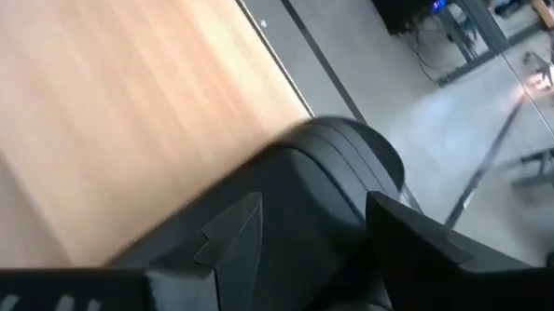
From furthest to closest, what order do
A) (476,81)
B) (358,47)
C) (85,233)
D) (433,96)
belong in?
(476,81) > (433,96) > (358,47) > (85,233)

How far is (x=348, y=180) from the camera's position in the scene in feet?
0.568

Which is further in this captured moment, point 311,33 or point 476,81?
point 476,81

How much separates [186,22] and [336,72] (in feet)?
5.971

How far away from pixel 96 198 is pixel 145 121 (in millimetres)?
54

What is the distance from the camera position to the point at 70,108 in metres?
0.170

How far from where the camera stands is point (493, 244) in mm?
2280

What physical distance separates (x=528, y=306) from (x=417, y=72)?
2875 millimetres

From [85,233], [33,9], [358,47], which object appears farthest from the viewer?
[358,47]

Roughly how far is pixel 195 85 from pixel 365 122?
1811 mm

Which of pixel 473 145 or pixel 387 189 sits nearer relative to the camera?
pixel 387 189

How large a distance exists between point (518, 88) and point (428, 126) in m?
2.665

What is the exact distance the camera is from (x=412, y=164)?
204.5cm

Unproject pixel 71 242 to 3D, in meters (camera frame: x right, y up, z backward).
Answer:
(-0.100, -0.042, -0.150)

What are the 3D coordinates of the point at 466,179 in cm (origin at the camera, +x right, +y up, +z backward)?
(155.1, -19.5, -239.1)

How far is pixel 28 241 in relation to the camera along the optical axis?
6.87 inches

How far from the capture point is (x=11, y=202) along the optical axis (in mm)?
177

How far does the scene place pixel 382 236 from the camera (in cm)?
8.9

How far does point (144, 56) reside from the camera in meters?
0.205

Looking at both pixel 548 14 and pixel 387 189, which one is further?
pixel 548 14

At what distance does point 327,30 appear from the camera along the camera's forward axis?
2.053m

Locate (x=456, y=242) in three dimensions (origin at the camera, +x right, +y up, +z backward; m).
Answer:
(0.040, -0.020, -0.066)

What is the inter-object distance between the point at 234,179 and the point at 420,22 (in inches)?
115.19
